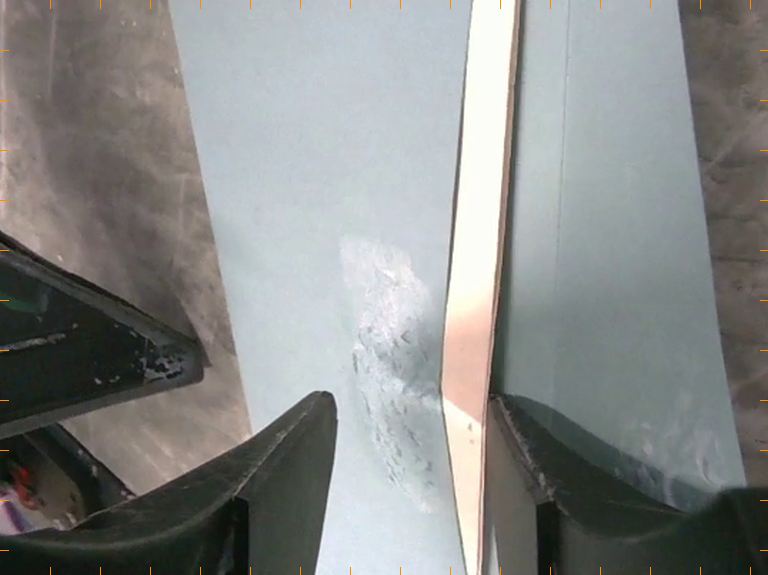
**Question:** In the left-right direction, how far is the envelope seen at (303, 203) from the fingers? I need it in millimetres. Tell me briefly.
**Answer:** Best guess: 29 mm left.

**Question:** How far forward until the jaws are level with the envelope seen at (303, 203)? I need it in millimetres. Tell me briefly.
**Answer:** Still 49 mm.

